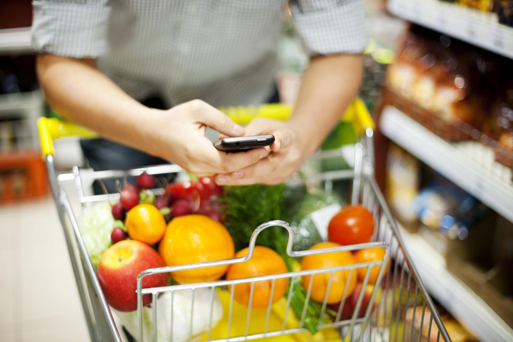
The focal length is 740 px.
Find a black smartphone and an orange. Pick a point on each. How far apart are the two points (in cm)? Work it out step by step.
Black smartphone: pixel (243, 142), depth ≈ 85.2 cm
Orange: pixel (196, 247), depth ≈ 91.5 cm
Difference in the image plane ≈ 14.1 cm
Depth difference = 91.5 - 85.2 = 6.3 cm
Total distance = √(difference in the image plane² + depth difference²) = √(14.1² + 6.3²) = 15.4 cm
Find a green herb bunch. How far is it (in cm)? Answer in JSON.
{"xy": [274, 237], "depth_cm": 101.7}
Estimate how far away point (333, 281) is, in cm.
96.2
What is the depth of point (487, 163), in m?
1.39
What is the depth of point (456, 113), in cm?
149.6
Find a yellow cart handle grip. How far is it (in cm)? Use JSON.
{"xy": [235, 114], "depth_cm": 115.0}
